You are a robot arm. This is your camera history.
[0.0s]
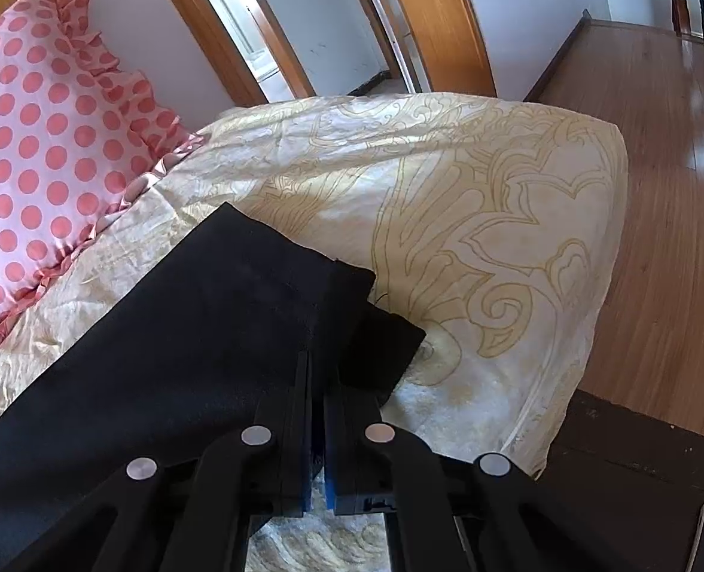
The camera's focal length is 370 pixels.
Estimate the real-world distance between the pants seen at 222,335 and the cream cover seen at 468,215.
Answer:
~123 millimeters
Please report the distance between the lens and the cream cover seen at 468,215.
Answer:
~159 millimeters
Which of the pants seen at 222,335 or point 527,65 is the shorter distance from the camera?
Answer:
the pants seen at 222,335
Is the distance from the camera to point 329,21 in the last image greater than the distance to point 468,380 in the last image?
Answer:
yes
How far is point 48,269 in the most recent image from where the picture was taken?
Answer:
~344 millimeters
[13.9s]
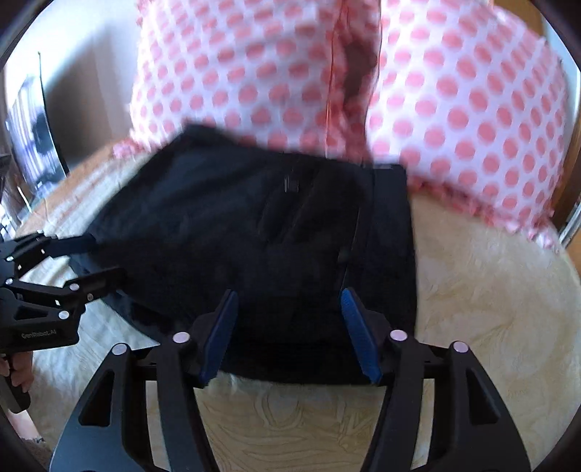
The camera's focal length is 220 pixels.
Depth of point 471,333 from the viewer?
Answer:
~123 millimeters
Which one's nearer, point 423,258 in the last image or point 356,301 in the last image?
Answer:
point 356,301 in the last image
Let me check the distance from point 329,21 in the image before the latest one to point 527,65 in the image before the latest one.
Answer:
~1360 millimeters
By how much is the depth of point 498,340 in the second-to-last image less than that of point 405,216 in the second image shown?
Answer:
47 millimeters
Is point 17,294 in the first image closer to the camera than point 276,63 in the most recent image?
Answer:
no
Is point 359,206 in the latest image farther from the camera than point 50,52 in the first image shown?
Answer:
no
